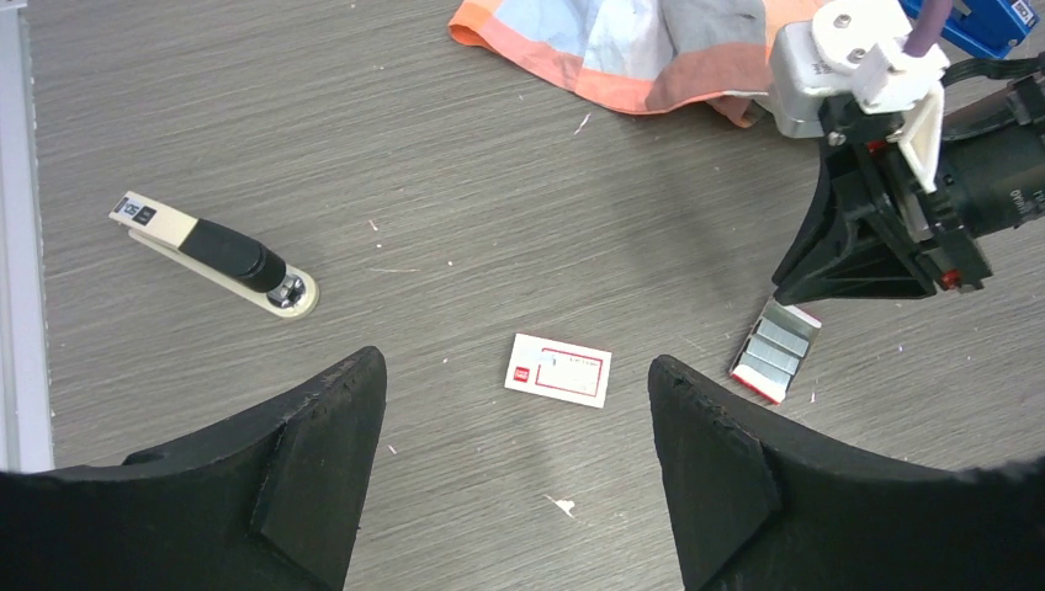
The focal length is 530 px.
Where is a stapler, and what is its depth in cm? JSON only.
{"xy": [219, 253], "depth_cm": 32.7}
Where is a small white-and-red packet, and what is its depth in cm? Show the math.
Location: (556, 369)
Opposite edges: (510, 360), (607, 381)
Size in the image = √((607 - 510)² + (381 - 360)²) = 99 px
True size ≈ 6.7 cm
Depth = focal length · true size / size in the image = 530 · 6.7 / 99 = 35.9 cm
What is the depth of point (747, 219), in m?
0.41
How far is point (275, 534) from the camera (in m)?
0.08
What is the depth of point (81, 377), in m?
0.37
